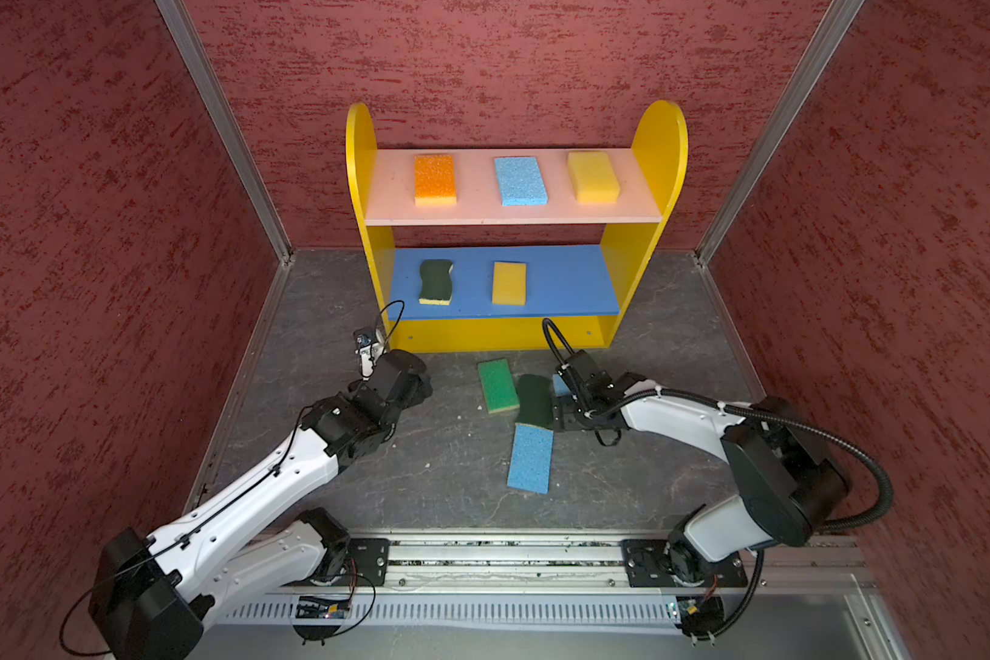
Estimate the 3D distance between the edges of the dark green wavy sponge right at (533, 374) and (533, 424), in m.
0.112
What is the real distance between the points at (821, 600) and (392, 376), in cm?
86.3
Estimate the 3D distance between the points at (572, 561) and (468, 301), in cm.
51.6
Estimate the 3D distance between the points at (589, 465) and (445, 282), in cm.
47.5
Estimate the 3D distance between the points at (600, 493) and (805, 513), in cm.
43.9
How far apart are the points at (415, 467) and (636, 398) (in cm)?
47.0
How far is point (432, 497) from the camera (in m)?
0.833
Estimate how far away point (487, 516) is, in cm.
81.3
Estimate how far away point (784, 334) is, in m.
0.960
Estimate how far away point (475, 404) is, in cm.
95.4
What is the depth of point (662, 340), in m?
1.058
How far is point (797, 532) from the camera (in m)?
0.446
